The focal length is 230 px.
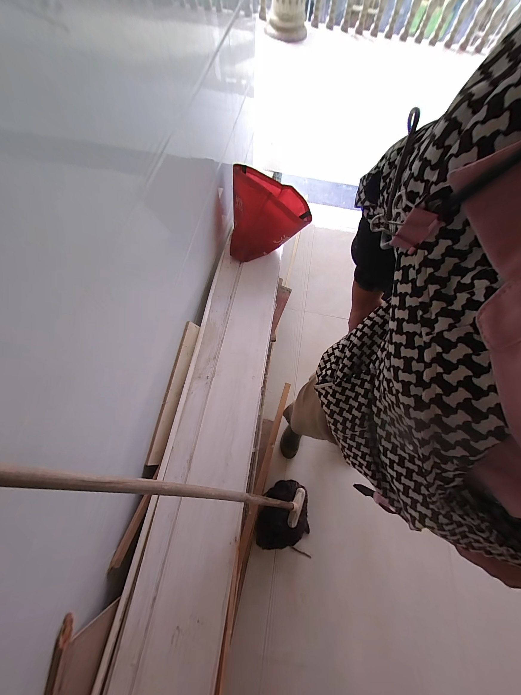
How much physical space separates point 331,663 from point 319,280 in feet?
6.224

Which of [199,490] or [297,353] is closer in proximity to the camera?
[199,490]

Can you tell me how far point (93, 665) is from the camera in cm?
60.3

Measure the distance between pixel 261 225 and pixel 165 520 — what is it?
1.317 meters

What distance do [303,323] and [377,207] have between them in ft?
3.942

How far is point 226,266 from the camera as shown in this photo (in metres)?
1.225

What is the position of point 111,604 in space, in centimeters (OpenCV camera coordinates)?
(-43.7, 75.3, 66.9)

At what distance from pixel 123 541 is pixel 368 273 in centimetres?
103.0

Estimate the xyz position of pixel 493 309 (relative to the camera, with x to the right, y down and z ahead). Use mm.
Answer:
(123, -20, 120)

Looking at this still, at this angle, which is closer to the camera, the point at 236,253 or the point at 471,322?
the point at 471,322

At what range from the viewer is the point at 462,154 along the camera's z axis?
0.417 feet

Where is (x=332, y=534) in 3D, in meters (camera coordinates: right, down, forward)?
(0.344, 0.894, 1.093)

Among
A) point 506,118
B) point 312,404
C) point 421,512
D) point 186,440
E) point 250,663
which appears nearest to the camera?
point 506,118

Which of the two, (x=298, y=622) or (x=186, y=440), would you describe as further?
(x=298, y=622)

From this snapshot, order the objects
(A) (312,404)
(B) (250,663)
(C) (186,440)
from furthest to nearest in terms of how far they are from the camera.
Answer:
(B) (250,663)
(C) (186,440)
(A) (312,404)

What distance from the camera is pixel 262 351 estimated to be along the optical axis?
1046 millimetres

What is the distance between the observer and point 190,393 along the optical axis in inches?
36.16

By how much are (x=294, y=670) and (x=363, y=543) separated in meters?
0.549

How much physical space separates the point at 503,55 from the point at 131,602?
1185 mm

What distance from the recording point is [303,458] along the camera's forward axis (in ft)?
3.848

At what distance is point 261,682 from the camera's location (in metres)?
0.913

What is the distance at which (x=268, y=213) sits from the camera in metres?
1.146

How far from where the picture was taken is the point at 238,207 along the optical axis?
3.976 ft
